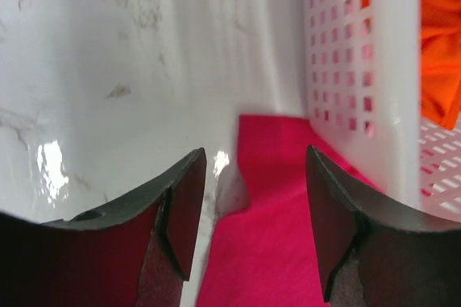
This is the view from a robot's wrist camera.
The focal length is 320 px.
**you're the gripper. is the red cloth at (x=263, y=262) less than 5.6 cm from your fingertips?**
no

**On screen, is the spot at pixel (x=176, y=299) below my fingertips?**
yes

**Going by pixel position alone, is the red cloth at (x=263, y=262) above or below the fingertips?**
below

